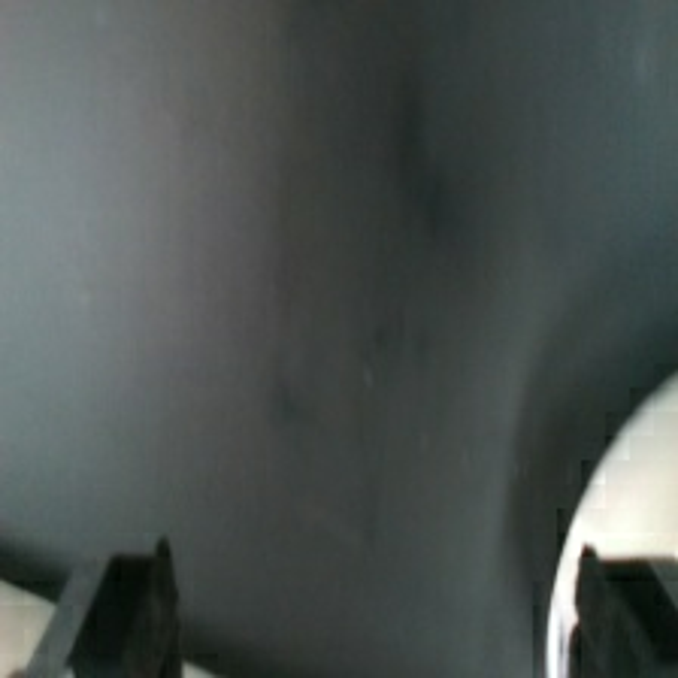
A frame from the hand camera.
Relative to the camera, is the spot at <355, 77> farther off than the spot at <143, 461>? (Y/N) N
Between the spot at <401, 331> and the spot at <152, 649>, which is further from where the shot was taken? spot at <401, 331>
How far is the spot at <143, 461> located from the spot at <416, 304>? Answer in cm. 9.2
How far does the spot at <388, 55> lie from the point of view of this shot? Answer in cm. 12.4
What's the camera depth reading for the spot at <295, 204>? Answer in cm. 13.4
Guess how far the spot at <416, 304> is from the lens. Answer in cm. 13.8
